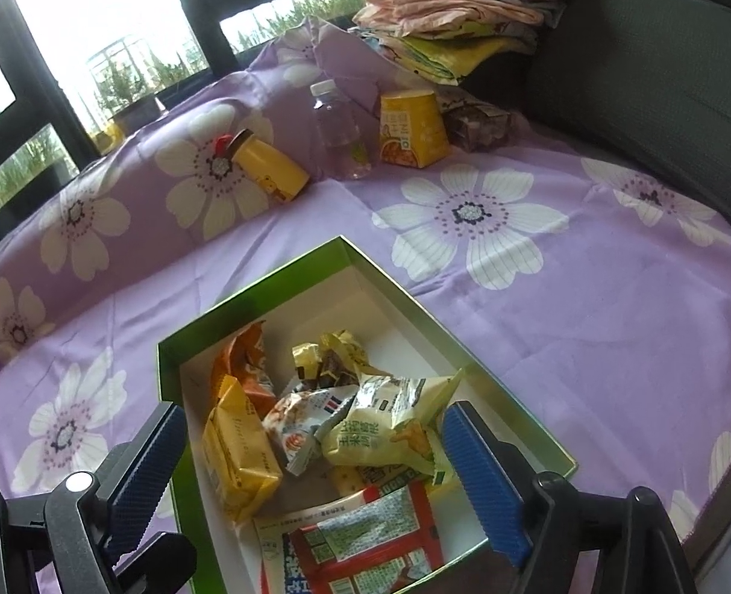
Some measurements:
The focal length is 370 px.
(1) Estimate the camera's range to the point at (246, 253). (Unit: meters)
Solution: 0.479m
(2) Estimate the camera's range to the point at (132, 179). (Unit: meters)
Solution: 0.536m
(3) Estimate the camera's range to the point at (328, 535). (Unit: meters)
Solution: 0.173m
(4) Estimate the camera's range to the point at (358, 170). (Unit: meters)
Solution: 0.568m
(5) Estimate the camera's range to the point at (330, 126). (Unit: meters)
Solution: 0.540m
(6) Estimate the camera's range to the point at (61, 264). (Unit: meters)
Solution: 0.533m
